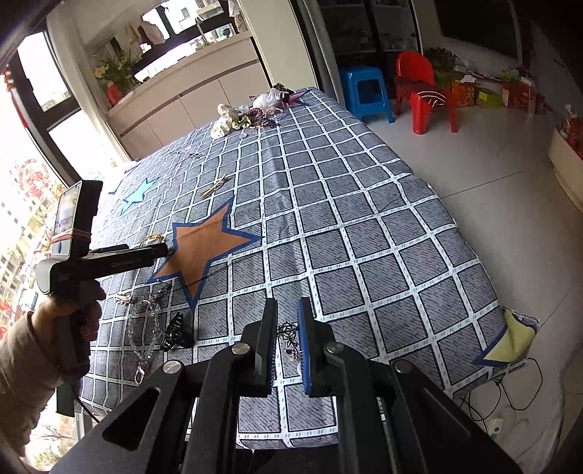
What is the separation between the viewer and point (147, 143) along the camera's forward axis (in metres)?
1.265

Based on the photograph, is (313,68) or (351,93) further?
(351,93)

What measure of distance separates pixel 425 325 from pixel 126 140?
1833 mm

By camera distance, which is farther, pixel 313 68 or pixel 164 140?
pixel 164 140

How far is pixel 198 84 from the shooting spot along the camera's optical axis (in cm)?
106.0

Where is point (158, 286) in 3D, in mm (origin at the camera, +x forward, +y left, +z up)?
(240, 155, -45)

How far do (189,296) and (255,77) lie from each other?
1.444 meters

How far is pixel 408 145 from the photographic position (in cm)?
111.8

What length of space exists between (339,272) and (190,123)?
1555 mm

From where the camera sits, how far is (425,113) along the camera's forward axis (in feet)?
3.350

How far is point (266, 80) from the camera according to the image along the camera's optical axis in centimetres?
113.1

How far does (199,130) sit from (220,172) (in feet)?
1.179

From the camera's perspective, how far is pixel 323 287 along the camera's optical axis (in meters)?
0.180

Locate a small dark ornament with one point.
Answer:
(288, 337)

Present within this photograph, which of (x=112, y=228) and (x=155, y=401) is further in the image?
(x=112, y=228)

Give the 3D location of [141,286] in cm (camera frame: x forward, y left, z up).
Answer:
(24.8, 18.8, -4.8)

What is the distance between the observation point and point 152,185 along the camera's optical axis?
0.439 meters

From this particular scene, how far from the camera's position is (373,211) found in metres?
0.211
